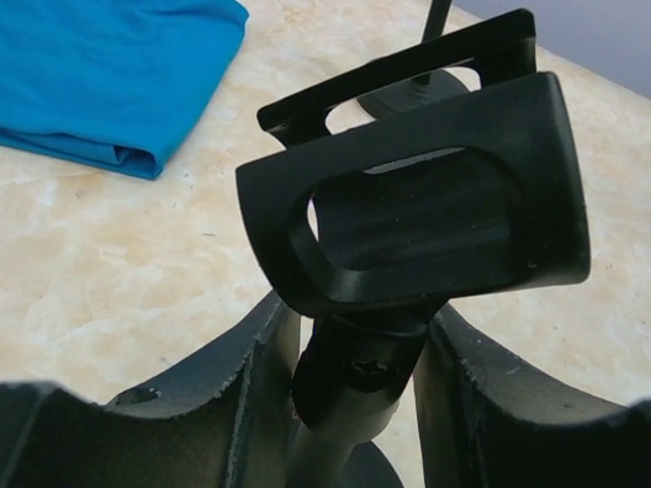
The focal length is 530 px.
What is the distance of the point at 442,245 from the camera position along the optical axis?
0.272 ft

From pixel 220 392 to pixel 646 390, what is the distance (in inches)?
12.66

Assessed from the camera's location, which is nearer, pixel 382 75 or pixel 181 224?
pixel 382 75

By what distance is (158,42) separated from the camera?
0.44m

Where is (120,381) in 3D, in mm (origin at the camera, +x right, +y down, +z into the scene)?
(-97, 65, 259)

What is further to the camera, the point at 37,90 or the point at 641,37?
the point at 641,37

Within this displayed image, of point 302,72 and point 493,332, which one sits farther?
point 302,72

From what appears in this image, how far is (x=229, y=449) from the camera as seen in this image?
69 mm

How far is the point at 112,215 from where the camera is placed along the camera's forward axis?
1.078 feet

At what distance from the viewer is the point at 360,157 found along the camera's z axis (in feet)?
0.26

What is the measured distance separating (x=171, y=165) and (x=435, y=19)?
0.804ft

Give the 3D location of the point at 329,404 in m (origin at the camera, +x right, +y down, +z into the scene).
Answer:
(0.001, 0.034, 0.114)

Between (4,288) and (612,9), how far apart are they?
696mm

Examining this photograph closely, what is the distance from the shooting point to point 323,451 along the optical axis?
12.8 centimetres

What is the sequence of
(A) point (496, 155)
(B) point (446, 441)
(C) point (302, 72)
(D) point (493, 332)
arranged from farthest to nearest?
(C) point (302, 72)
(D) point (493, 332)
(B) point (446, 441)
(A) point (496, 155)

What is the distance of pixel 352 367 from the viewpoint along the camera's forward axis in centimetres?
10.9

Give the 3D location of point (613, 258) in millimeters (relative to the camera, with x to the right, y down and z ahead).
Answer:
(218, 11, 390)

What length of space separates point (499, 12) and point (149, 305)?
0.64 metres

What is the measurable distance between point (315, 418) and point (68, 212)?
0.26 meters

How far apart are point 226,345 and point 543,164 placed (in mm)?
64

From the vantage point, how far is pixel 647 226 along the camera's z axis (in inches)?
16.83

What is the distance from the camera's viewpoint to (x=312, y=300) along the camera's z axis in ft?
0.30

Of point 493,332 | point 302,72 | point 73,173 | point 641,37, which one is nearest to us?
point 493,332
